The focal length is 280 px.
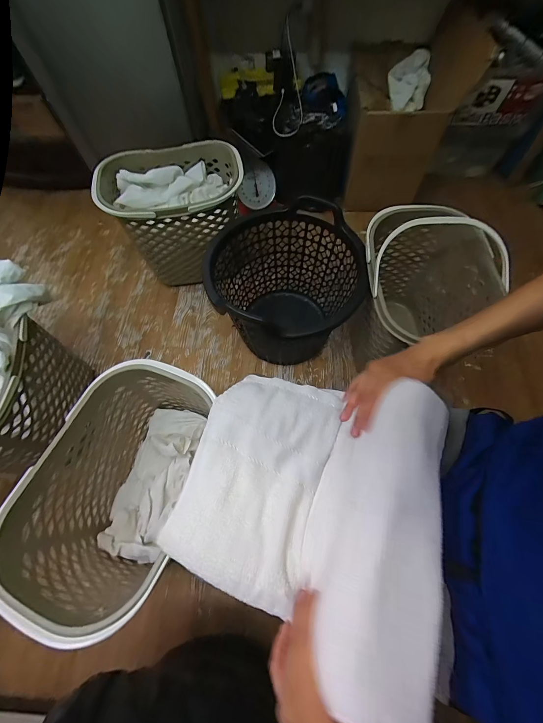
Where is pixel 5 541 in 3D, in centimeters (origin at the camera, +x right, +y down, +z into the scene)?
(-47.8, 32.3, 50.9)

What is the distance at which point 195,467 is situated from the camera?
411 millimetres

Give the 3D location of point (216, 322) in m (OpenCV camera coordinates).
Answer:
(-0.220, -0.155, 1.128)

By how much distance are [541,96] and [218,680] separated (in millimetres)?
1948

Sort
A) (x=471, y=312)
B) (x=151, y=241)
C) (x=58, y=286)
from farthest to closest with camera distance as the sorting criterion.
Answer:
1. (x=58, y=286)
2. (x=151, y=241)
3. (x=471, y=312)

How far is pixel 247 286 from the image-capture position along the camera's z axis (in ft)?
3.577

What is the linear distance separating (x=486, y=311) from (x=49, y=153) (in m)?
1.921

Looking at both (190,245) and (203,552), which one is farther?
(190,245)

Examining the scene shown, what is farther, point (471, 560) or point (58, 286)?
point (58, 286)

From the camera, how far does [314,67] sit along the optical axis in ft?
3.849

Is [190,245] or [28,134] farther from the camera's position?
[28,134]

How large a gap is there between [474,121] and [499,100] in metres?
0.098

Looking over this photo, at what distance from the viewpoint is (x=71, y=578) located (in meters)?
0.557

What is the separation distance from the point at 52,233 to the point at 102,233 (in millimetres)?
230

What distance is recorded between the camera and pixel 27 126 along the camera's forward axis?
1.264 m

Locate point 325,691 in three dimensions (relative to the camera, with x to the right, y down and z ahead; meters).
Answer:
(0.046, 0.284, 0.244)

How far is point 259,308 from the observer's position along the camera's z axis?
1118 mm

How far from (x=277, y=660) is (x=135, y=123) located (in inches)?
64.27

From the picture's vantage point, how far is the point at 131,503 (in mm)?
768

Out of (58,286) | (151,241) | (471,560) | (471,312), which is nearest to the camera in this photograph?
(471,560)

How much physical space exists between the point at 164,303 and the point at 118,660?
45.21 inches

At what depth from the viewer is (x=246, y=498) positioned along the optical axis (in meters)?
0.385

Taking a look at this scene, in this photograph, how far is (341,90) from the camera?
1.243 meters
